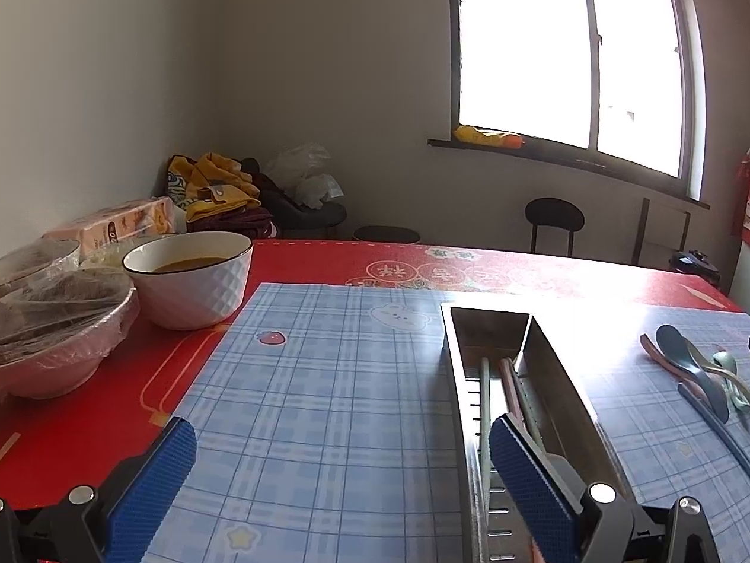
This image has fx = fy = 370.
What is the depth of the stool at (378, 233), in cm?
125.4
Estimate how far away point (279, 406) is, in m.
0.260
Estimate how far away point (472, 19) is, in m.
1.043
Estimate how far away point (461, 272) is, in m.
0.516
